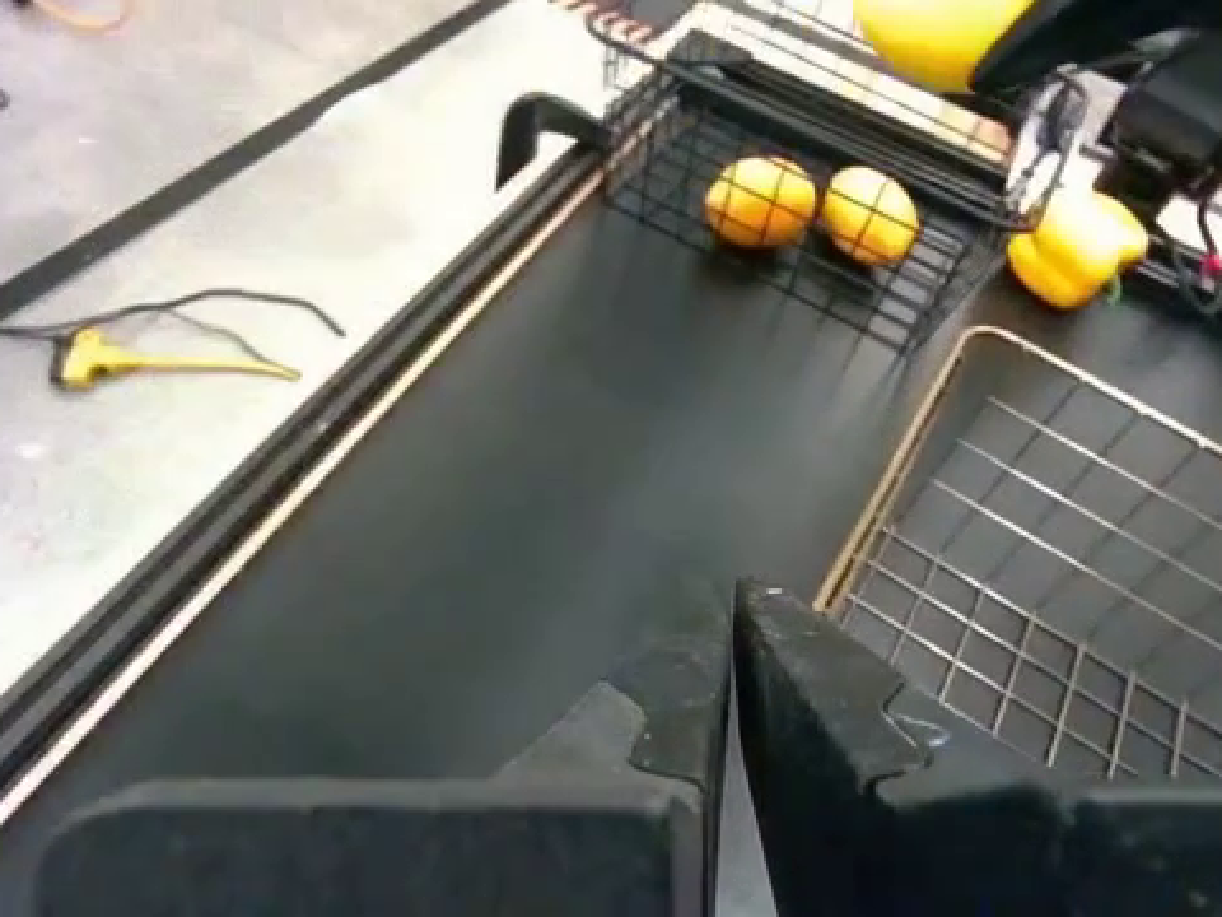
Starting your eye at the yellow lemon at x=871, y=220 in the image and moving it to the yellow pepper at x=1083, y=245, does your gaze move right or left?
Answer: right
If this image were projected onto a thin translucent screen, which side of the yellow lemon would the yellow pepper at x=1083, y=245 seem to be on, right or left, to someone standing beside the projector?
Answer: right
